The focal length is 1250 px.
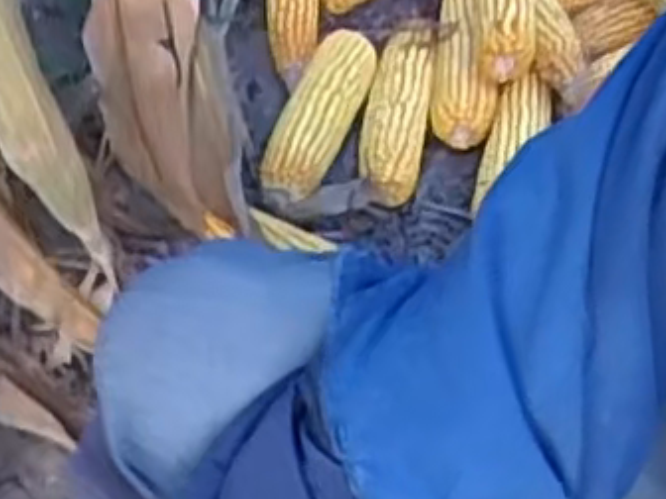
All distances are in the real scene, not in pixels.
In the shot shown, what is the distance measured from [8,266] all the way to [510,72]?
19.66 inches

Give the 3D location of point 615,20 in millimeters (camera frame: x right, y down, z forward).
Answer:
(272, -220, 1212)

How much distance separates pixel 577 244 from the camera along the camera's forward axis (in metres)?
0.393

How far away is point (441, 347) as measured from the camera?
40.7cm

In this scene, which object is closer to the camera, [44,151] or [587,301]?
[587,301]

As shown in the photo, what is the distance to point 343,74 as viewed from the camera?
3.860 feet

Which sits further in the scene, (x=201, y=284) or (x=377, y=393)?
(x=201, y=284)

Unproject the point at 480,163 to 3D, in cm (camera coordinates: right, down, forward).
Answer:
(13.6, -7.9, 115.2)

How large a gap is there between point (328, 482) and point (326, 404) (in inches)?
1.06

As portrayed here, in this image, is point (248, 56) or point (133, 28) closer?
point (133, 28)

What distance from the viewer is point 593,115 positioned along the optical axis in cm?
39.3

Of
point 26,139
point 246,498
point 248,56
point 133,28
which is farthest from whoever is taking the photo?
point 248,56

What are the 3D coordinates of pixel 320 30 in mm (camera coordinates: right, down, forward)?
(-12, -218, 1264)

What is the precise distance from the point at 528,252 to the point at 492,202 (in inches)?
0.81

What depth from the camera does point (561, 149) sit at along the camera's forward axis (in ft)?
1.303

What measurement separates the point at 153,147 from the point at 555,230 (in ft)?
2.236

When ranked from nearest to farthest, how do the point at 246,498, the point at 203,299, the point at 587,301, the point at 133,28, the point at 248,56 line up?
the point at 587,301 → the point at 246,498 → the point at 203,299 → the point at 133,28 → the point at 248,56

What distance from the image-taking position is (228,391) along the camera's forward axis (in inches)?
18.61

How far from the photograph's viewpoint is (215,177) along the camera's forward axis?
98.9 centimetres

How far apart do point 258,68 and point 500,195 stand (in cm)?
88.0

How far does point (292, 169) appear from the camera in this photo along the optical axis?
1116 mm

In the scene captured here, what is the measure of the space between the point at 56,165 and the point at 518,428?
47.7cm

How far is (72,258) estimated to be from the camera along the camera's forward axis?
997 mm
